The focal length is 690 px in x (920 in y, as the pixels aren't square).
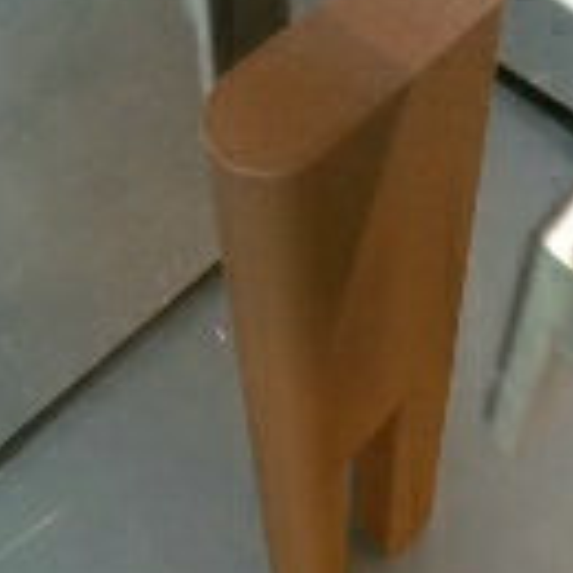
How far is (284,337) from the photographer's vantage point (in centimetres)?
13.2

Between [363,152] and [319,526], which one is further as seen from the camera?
[319,526]

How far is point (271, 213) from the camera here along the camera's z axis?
0.377 feet

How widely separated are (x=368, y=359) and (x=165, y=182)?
16.2cm

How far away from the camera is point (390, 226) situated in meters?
0.137

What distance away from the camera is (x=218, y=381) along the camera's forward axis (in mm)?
280

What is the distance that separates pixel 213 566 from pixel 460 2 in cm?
16.6

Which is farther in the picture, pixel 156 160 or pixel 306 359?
pixel 156 160

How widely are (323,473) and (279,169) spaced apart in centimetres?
7.1

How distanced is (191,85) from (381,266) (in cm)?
18.0

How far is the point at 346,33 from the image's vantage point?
12.8 centimetres

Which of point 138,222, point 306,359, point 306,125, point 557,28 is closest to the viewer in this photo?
point 306,125

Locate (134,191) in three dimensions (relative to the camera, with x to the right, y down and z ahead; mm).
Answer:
(-61, -28, 288)

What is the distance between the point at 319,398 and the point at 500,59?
263 millimetres

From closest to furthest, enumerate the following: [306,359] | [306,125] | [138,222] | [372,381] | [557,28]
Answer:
[306,125] → [306,359] → [372,381] → [138,222] → [557,28]

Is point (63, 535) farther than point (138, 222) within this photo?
No

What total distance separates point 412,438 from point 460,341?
0.094m

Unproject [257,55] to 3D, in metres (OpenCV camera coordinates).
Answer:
(-0.005, -0.031, 0.131)

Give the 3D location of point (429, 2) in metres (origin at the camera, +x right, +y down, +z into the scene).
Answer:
(0.027, -0.039, 0.131)

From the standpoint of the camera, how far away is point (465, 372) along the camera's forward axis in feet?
0.896

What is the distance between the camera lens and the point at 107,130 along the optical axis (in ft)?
0.932

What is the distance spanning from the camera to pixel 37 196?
271mm

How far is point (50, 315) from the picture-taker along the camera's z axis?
0.270 metres
